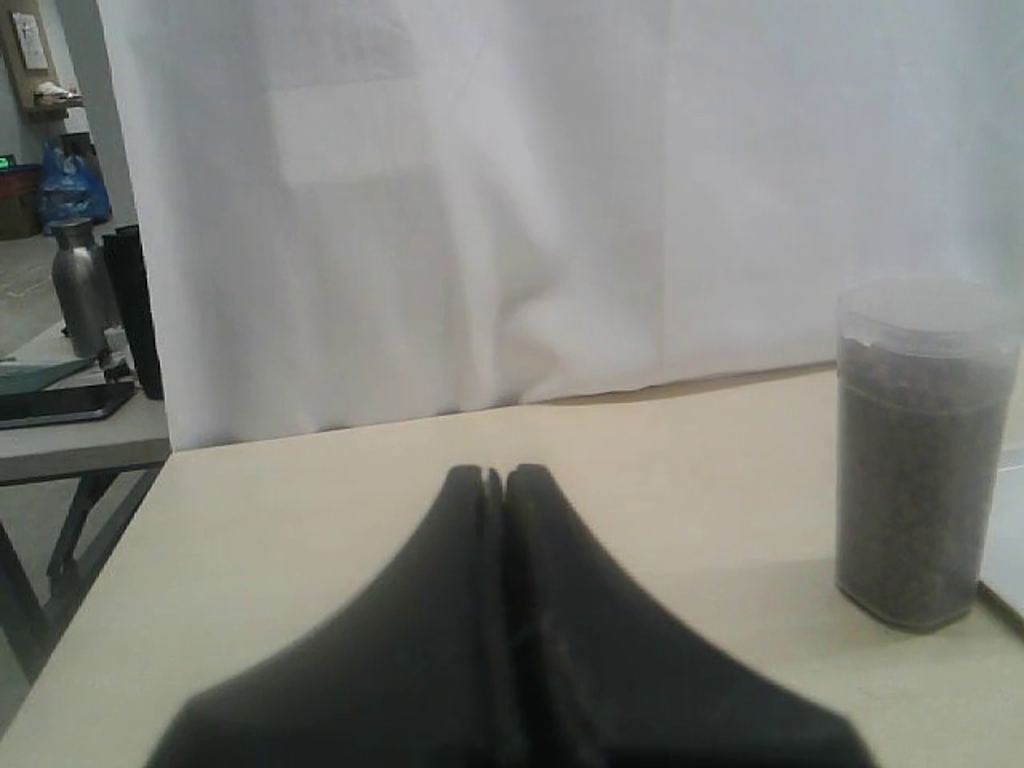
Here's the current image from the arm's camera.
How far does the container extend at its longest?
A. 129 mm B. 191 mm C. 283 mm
B.
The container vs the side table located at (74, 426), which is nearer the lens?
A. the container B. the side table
A.
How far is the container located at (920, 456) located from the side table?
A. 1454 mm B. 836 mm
B.
